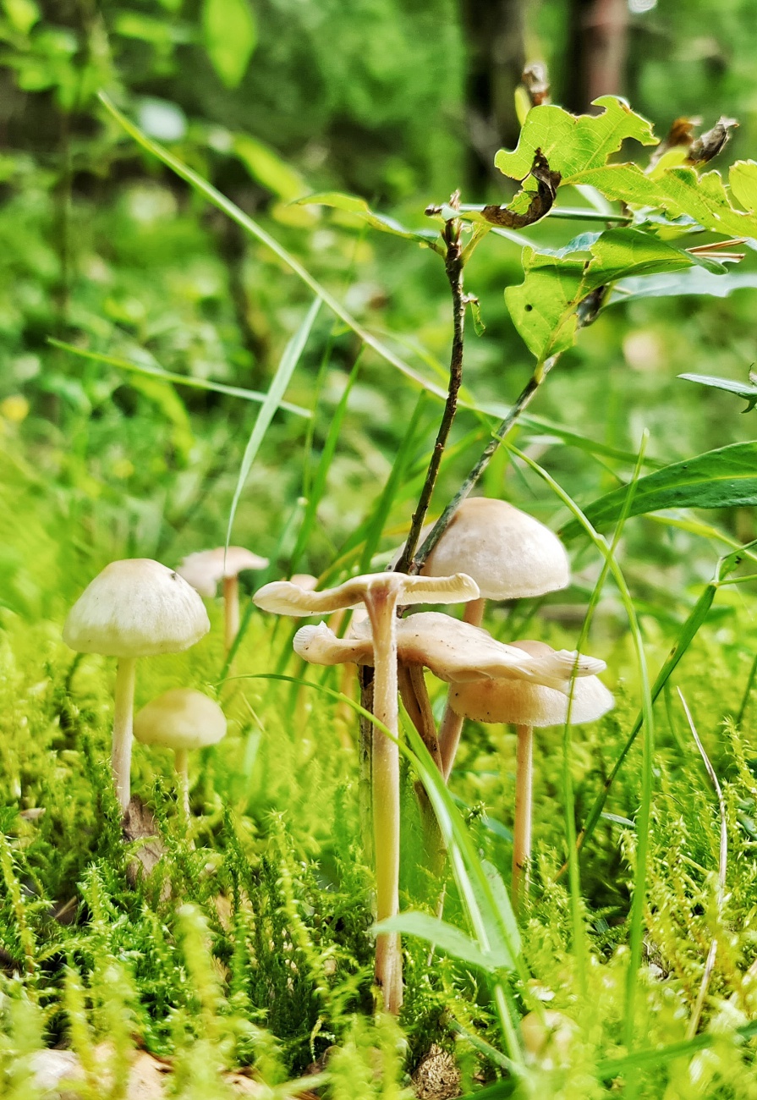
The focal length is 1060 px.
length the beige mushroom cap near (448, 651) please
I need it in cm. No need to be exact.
around 5 cm

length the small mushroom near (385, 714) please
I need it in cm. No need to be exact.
around 6 cm

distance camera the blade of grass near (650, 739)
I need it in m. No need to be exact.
around 0.15 m

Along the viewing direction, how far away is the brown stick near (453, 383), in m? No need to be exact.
around 0.17 m

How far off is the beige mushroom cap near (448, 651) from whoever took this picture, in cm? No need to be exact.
around 16 cm

